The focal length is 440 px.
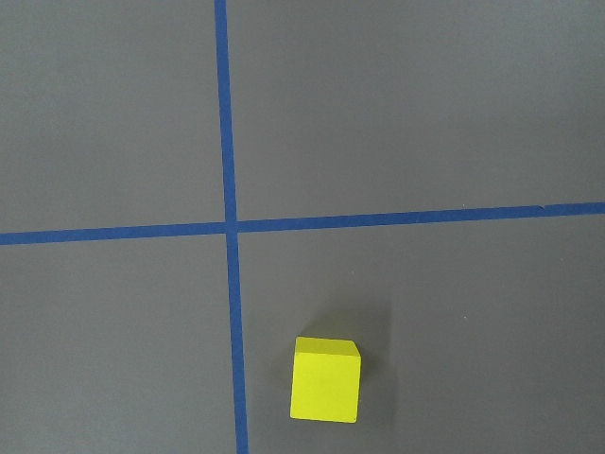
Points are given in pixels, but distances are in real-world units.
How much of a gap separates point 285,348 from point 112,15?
1.058 ft

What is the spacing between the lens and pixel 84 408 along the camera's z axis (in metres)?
0.38

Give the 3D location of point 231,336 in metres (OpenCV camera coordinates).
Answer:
(-0.061, 0.092, 0.375)

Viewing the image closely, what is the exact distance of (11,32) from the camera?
37.7 centimetres

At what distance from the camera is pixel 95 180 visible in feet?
1.23

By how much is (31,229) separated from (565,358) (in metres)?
0.47

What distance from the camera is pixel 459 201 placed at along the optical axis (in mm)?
374

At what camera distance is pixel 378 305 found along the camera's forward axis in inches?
14.74

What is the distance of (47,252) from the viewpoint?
0.38 metres

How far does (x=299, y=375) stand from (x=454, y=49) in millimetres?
297

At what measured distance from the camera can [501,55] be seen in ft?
1.23

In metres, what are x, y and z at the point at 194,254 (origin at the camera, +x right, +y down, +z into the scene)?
(-0.092, 0.022, 0.375)

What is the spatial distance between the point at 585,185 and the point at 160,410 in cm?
41.1

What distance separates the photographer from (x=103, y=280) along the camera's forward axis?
1.231 ft

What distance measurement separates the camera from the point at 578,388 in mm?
374

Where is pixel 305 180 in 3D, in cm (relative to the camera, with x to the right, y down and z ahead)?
(0.3, -4.2, 37.5)

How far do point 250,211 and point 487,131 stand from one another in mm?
213

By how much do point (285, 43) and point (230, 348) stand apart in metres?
0.27
